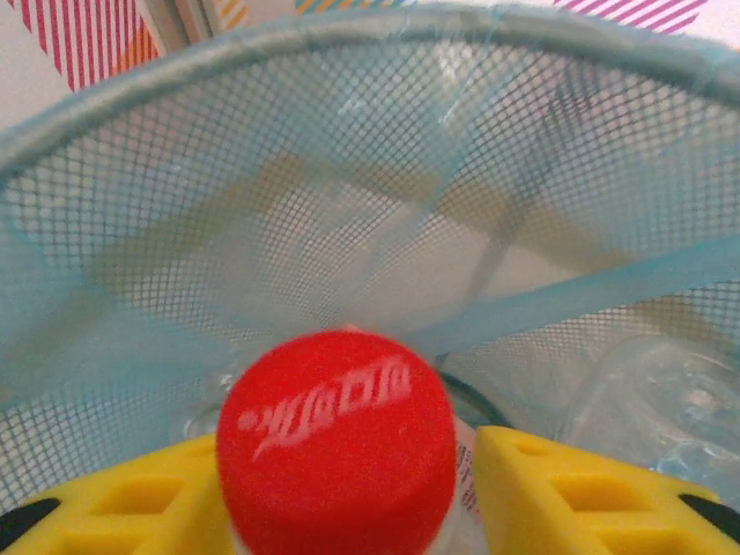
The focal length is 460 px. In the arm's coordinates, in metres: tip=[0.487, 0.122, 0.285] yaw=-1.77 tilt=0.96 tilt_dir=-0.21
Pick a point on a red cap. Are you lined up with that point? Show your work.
Red cap: pixel (335, 436)
Where the gripper would land, going straight down: (367, 450)
Gap right in the picture: about -0.005 m
Gap up in the picture: about -0.003 m
Picture right, in the arm's axes = (cos(yaw), sin(yaw)) = (cos(-1.77), sin(-1.77)) = (-0.198, -0.980)
Picture up, in the arm's axes = (-sin(yaw), cos(yaw)) = (0.980, -0.198)
Move = gap right * picture right + gap up * picture up = -0.005 * (-0.198, -0.980) + (-0.003) * (0.980, -0.198) = (-0.002, 0.005) m
Goal = tip + move = (0.487, 0.122) + (-0.002, 0.005) = (0.485, 0.127) m
Length of the move = sqrt((-0.002)^2 + 0.005^2) = 0.005 m
Lined up (within 0.02 m)? 0.005 < 0.02, so yes
